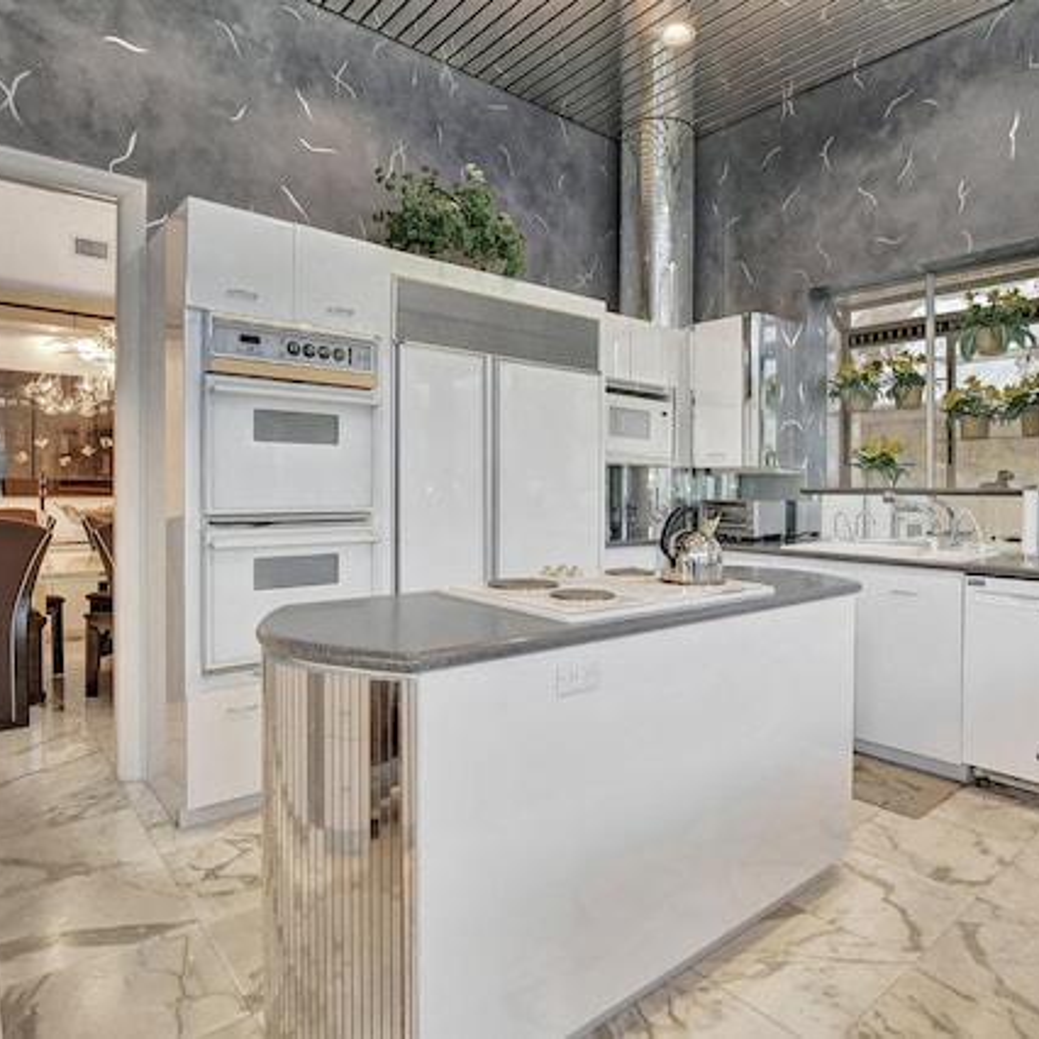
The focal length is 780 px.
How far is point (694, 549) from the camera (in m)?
2.150
